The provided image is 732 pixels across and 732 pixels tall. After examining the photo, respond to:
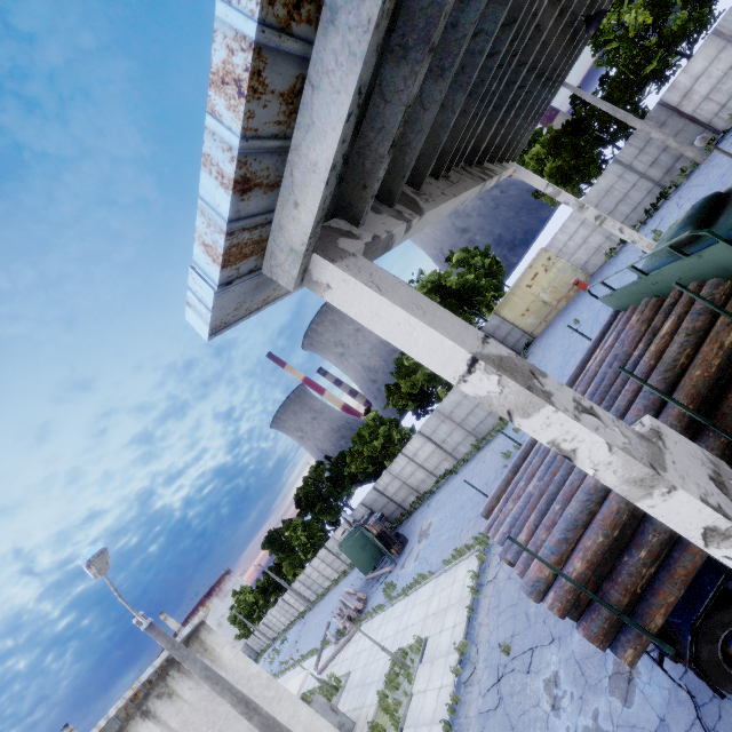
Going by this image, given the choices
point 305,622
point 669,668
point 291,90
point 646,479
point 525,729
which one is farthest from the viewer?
point 305,622

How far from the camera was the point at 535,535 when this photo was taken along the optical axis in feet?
19.2

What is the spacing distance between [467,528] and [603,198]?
840 inches

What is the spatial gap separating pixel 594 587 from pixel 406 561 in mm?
20947

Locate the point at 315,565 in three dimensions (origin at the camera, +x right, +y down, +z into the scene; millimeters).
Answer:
(-6210, 24352, 44656)

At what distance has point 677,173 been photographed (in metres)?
20.8

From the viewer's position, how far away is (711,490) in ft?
8.36

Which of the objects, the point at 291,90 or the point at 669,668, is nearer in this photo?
the point at 291,90

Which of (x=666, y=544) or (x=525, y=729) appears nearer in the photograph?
(x=666, y=544)

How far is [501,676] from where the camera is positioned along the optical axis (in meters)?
9.95

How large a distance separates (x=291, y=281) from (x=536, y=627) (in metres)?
11.7

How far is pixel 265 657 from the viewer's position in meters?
61.6

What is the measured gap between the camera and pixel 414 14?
2457 millimetres

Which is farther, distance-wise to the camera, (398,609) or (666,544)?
(398,609)

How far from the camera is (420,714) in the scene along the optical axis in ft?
40.3

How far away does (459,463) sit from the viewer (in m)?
25.6

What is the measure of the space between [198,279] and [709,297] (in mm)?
6921

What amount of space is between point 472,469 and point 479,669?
12767mm

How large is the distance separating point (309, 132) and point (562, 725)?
11264mm

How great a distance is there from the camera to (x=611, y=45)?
855 inches

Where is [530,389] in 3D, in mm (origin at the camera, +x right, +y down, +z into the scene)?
(1142, 163, 2547)

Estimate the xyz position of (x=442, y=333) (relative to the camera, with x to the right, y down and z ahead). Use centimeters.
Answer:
(54, -23, 262)

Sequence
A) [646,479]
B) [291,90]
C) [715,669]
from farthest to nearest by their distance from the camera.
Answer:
[715,669] > [646,479] > [291,90]
